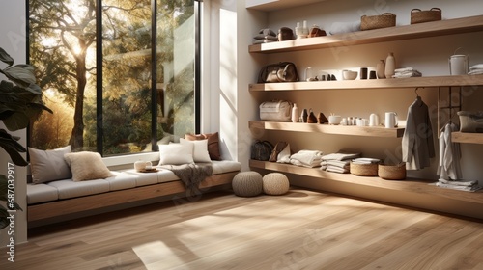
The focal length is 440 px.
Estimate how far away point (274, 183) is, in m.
5.748
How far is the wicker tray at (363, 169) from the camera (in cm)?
511.7
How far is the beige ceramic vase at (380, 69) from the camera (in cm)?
502.0
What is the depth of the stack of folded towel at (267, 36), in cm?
613.5
